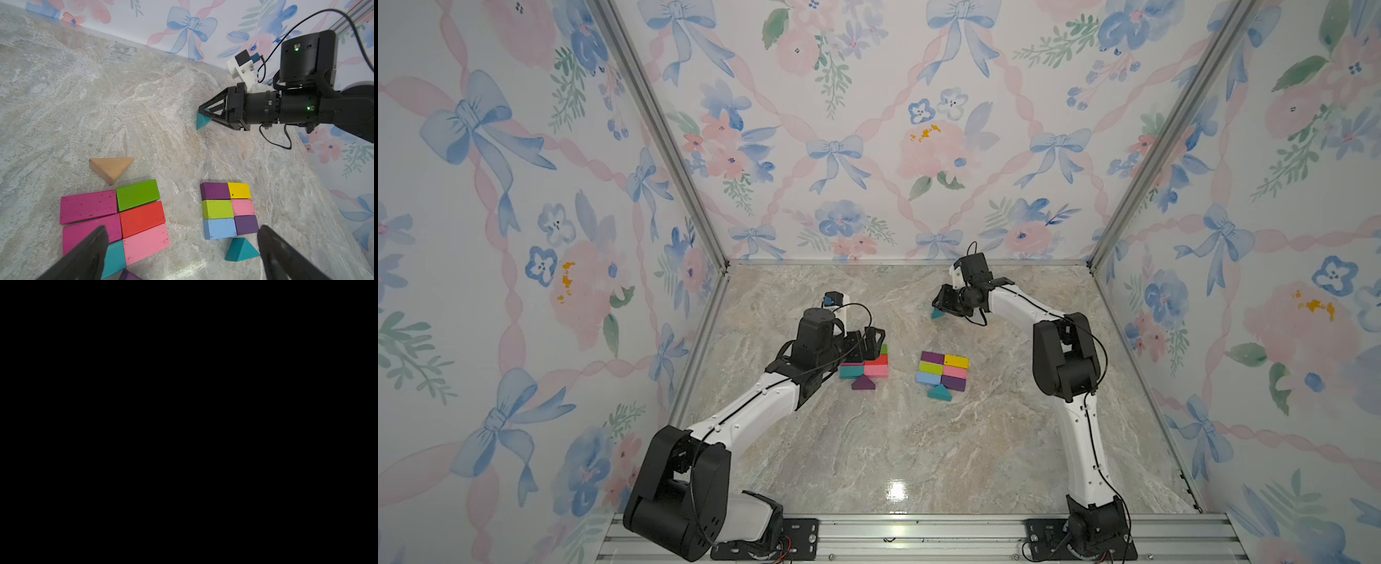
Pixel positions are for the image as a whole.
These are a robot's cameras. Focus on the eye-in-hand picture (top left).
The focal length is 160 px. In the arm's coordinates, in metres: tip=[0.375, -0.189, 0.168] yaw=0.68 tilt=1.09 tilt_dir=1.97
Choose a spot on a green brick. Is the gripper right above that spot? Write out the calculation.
Green brick: pixel (137, 195)
Going straight down, the gripper lands at: (133, 238)
Offset right in the picture ≈ -0.003 m
Offset up in the picture ≈ 0.051 m
Picture right, in the arm's axes = (cos(yaw), sin(yaw)) = (cos(0.68), sin(0.68)) = (0.778, 0.629)
Picture up, in the arm's axes = (-sin(yaw), cos(yaw)) = (-0.629, 0.778)
Move = offset right × picture right + offset up × picture up = -0.003 × (0.778, 0.629) + 0.051 × (-0.629, 0.778) = (-0.034, 0.038) m
Target = tip + move = (0.375, -0.189) + (-0.034, 0.038) = (0.341, -0.151) m
Distance to move = √((-0.034)² + 0.038²) = 0.051 m
Lined up (within 0.02 m)? 0.051 ≥ 0.02, so no
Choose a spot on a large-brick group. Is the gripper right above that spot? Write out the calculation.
Large-brick group: pixel (89, 206)
Going straight down, the gripper lands at: (133, 238)
Offset right in the picture ≈ -0.058 m
Offset up in the picture ≈ 0.033 m
Picture right, in the arm's axes = (cos(yaw), sin(yaw)) = (cos(0.68), sin(0.68)) = (0.778, 0.629)
Picture up, in the arm's axes = (-sin(yaw), cos(yaw)) = (-0.629, 0.778)
Move = offset right × picture right + offset up × picture up = -0.058 × (0.778, 0.629) + 0.033 × (-0.629, 0.778) = (-0.066, -0.011) m
Target = tip + move = (0.375, -0.189) + (-0.066, -0.011) = (0.309, -0.200) m
Distance to move = √((-0.066)² + (-0.011)²) = 0.067 m
Lined up (within 0.02 m)? 0.067 ≥ 0.02, so no
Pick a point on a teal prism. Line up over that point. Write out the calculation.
Teal prism: pixel (201, 122)
Going straight down, the gripper lands at: (133, 238)
Offset right in the picture ≈ 0.119 m
Offset up in the picture ≈ 0.215 m
Picture right, in the arm's axes = (cos(yaw), sin(yaw)) = (cos(0.68), sin(0.68)) = (0.778, 0.629)
Picture up, in the arm's axes = (-sin(yaw), cos(yaw)) = (-0.629, 0.778)
Move = offset right × picture right + offset up × picture up = 0.119 × (0.778, 0.629) + 0.215 × (-0.629, 0.778) = (-0.043, 0.242) m
Target = tip + move = (0.375, -0.189) + (-0.043, 0.242) = (0.332, 0.053) m
Distance to move = √((-0.043)² + 0.242²) = 0.246 m
Already lined up (within 0.02 m)? 0.246 ≥ 0.02, so no
